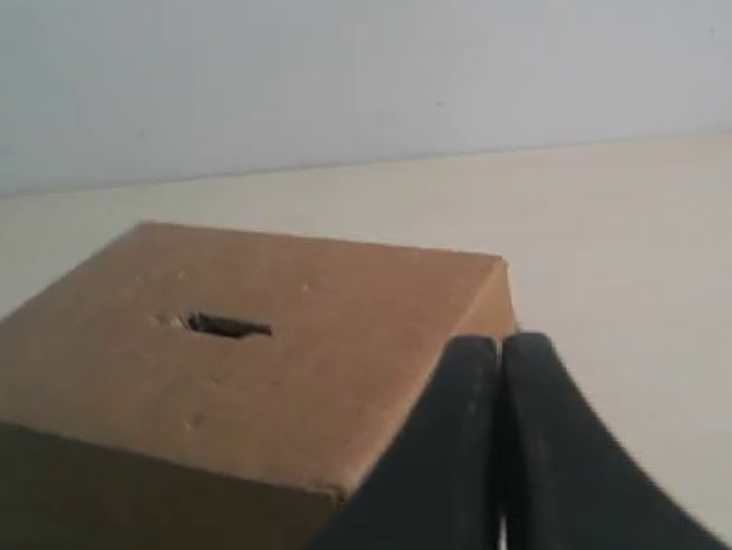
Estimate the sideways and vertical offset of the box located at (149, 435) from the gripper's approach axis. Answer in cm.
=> The in-plane displacement from the gripper axis to the box located at (149, 435) amounts to 10.8 cm left and 11.5 cm down.
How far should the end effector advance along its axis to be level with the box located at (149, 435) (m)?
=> 0.144 m.
